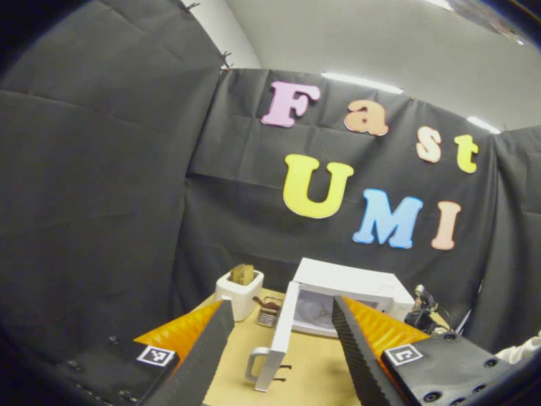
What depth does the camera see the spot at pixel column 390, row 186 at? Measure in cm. 103.5 cm.
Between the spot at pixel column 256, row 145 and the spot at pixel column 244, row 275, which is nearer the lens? The spot at pixel column 244, row 275.
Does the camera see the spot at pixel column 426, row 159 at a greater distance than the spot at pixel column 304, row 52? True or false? False.
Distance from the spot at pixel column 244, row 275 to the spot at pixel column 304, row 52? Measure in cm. 307.6 cm.
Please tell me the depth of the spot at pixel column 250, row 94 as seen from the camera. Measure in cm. 115.4 cm.
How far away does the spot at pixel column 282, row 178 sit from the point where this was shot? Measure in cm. 109.8 cm.
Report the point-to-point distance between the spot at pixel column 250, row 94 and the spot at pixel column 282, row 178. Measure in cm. 63.2 cm.
